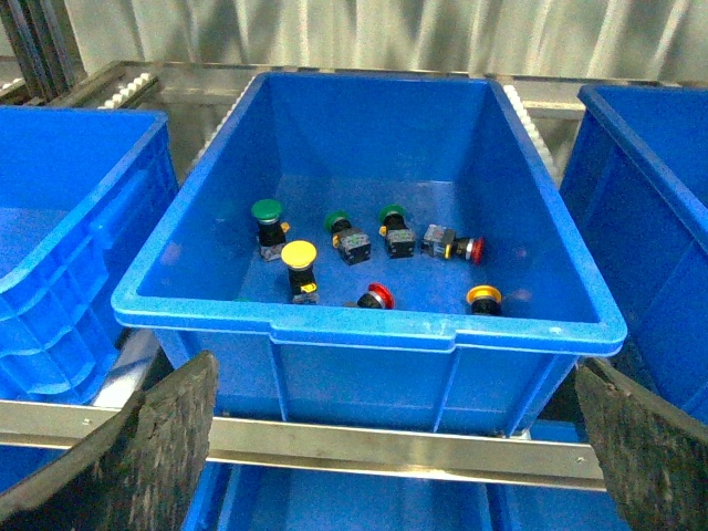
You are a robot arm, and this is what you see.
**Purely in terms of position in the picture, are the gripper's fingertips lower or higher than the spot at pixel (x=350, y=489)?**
The gripper's fingertips are higher in the picture.

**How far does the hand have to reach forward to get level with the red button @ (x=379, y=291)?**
0.349 metres or so.

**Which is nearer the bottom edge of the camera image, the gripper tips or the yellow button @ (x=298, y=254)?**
The gripper tips are closer to the bottom edge than the yellow button @ (x=298, y=254).

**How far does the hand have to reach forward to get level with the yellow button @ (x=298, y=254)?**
0.378 metres or so.

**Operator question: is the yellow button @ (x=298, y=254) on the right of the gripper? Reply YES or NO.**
NO

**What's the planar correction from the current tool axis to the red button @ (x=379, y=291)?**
The alignment correction needed for the red button @ (x=379, y=291) in the gripper's frame is 0.021 metres right and 0.201 metres down.

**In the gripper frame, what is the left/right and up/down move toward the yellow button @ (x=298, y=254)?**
Move the gripper 0.074 metres left and 0.170 metres down.

